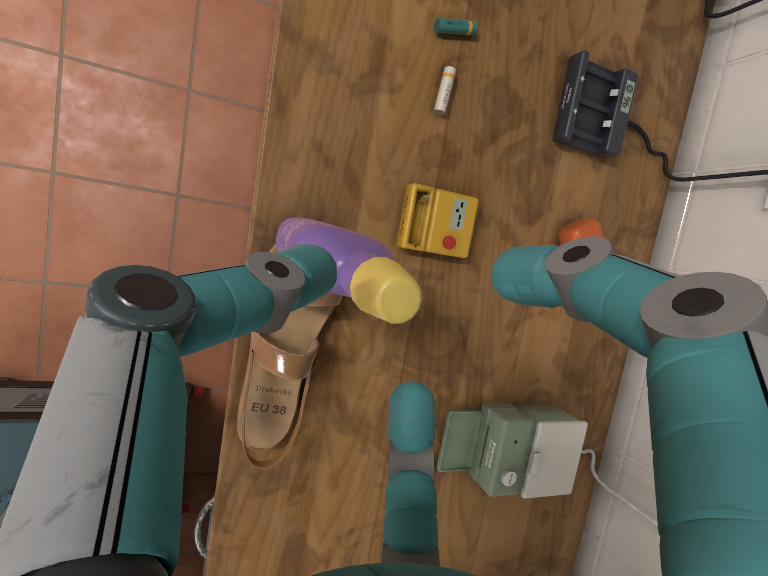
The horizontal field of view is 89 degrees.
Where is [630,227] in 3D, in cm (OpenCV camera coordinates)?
(37.9, -9.3, 59.8)

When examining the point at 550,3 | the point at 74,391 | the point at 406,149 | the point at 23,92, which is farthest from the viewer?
the point at 23,92

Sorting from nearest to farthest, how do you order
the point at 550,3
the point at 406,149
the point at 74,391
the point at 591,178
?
the point at 74,391
the point at 406,149
the point at 550,3
the point at 591,178

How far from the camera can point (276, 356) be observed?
14.45 inches

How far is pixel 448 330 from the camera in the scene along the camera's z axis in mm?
516

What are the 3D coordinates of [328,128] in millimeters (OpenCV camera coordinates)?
(-60, -173, 421)

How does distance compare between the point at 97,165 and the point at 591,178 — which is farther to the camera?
the point at 97,165

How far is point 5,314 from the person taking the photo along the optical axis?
1057 mm

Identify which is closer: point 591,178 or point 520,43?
point 520,43

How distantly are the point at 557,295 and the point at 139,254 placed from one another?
128.1cm

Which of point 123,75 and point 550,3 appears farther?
point 123,75

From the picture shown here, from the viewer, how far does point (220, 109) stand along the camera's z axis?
1151 millimetres

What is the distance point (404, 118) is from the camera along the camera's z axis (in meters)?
0.448

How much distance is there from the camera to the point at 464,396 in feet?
1.782

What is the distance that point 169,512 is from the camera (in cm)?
6.2

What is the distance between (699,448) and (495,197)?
0.478m

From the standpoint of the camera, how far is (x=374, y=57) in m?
0.425

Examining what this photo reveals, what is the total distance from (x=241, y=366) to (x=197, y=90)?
102.8cm

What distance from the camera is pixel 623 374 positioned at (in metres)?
0.650

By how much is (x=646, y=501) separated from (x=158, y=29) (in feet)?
5.020

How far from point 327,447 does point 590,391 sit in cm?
43.0

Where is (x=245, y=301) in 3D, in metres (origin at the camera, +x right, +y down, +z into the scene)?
(-0.039, 0.004, 0.110)

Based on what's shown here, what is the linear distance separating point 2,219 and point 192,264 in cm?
46.2
